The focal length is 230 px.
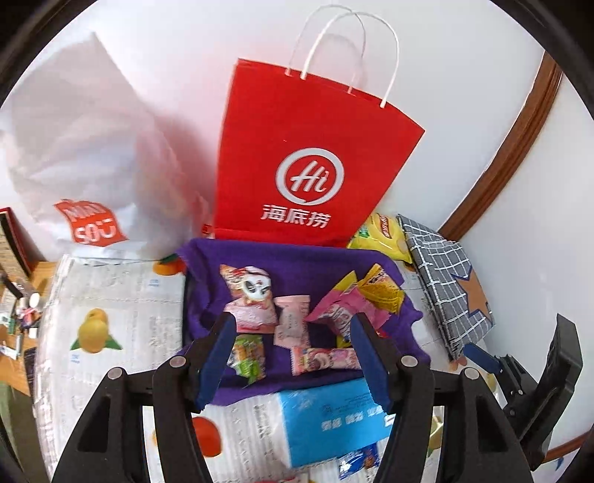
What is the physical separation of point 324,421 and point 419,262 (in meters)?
0.366

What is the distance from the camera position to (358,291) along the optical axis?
0.964 ft

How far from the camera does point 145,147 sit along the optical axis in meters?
0.180

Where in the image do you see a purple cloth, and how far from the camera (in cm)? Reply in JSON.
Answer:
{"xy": [208, 282], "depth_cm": 29.5}

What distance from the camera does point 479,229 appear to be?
519 millimetres

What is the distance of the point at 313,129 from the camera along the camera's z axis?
0.213 m

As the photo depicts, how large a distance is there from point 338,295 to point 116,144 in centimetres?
31.3

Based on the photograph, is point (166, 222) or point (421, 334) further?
point (421, 334)

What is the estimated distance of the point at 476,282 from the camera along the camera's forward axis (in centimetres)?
48.2

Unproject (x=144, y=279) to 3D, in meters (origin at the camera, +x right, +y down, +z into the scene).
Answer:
(-0.214, 0.030, 0.276)

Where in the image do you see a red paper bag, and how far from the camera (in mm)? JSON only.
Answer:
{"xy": [307, 148], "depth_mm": 232}

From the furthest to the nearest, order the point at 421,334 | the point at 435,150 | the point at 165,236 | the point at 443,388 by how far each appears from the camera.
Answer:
the point at 435,150 > the point at 421,334 > the point at 165,236 > the point at 443,388

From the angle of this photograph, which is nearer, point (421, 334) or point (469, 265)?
point (421, 334)

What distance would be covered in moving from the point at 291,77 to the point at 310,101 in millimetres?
33

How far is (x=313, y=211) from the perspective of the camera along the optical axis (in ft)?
1.016

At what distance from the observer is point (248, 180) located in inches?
10.09

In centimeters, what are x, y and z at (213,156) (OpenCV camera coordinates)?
(-12.9, -16.3, 32.6)

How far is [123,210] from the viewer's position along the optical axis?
193 mm

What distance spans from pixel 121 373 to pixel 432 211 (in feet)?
2.322

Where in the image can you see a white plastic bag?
(88, 167)
